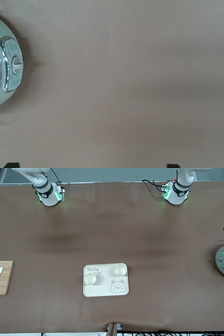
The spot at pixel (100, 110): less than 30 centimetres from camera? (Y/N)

N

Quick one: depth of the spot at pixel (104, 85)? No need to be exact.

approx. 63 centimetres

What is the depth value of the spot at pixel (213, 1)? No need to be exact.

approx. 59 centimetres

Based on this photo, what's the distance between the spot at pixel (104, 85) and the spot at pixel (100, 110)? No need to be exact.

approx. 7 centimetres

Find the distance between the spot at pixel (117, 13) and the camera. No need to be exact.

approx. 59 centimetres

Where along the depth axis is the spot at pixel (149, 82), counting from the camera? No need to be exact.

approx. 63 centimetres

